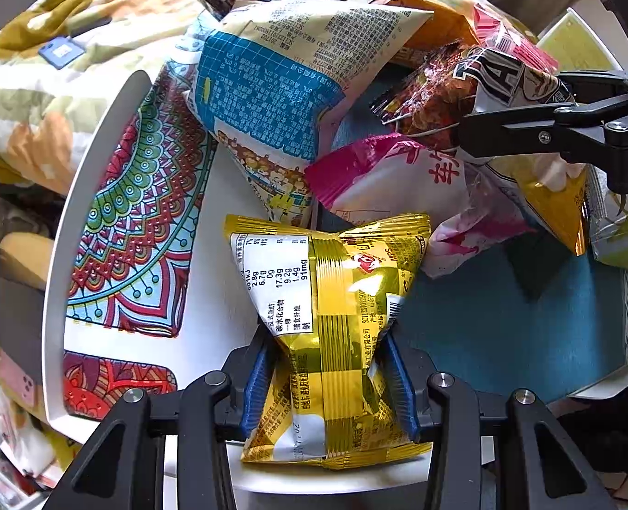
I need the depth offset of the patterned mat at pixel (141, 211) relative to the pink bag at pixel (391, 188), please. 23 mm.
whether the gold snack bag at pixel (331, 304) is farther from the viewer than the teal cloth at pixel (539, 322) No.
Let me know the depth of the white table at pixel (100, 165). 110 mm.
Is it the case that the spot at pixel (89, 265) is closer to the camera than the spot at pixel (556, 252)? Yes.
